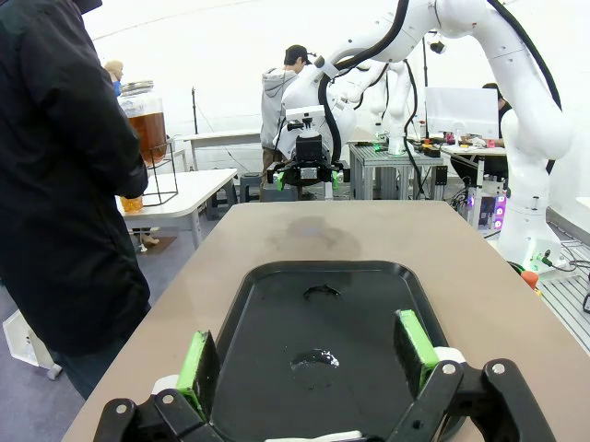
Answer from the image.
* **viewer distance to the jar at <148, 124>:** 34 in.
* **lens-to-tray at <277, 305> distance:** 18 in.
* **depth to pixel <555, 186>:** 104 in.
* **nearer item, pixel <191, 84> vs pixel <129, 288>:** Pixel <129, 288>.
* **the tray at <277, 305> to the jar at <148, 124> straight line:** 28 in.
